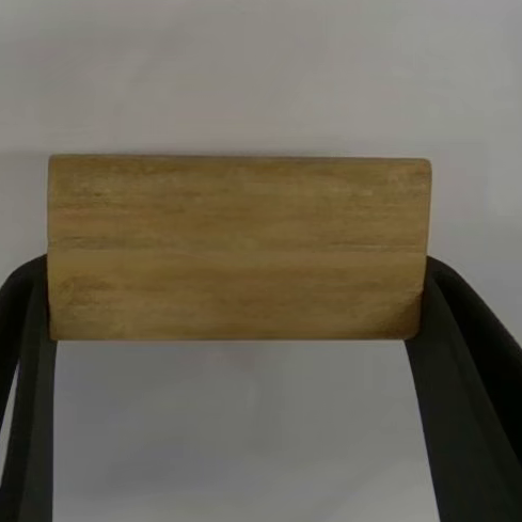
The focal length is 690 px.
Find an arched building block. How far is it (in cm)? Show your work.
Location: (238, 248)
Opposite edges: (48, 246), (426, 251)
Span in pixels = sqrt((426 - 48)^2 + (251 - 246)^2) = 378 px
Physical span ≈ 6.2 cm
Distance from the camera = focal length * physical span / span in pixels = 690 * 6.2 / 378 = 11.3 cm
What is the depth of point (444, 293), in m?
0.116
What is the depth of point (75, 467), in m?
0.166
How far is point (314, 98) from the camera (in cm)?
13.9
